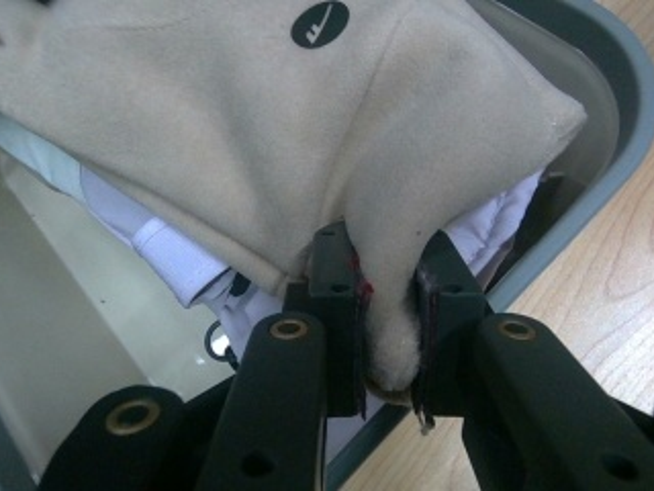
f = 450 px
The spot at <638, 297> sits 0.17 m from the camera.
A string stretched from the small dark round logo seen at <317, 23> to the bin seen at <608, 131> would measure 0.08 m.
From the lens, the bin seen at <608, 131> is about 0.11 m away.
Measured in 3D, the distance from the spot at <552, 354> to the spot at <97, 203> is 0.12 m.
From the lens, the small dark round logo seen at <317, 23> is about 0.10 m away.
